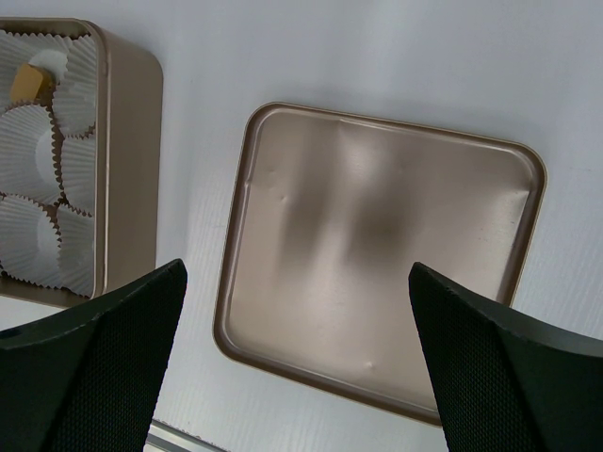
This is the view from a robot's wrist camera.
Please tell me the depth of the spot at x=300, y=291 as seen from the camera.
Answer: About 25.9 cm
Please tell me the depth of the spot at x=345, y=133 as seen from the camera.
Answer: About 23.8 cm
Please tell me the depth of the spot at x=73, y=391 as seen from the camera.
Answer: About 7.7 cm
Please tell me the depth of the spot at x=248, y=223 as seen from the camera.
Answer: About 26.1 cm
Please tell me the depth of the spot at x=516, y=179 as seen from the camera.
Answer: About 21.7 cm
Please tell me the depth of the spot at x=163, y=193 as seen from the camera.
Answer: About 27.7 cm
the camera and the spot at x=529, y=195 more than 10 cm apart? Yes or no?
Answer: Yes
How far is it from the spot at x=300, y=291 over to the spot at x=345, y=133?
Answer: About 11.2 cm
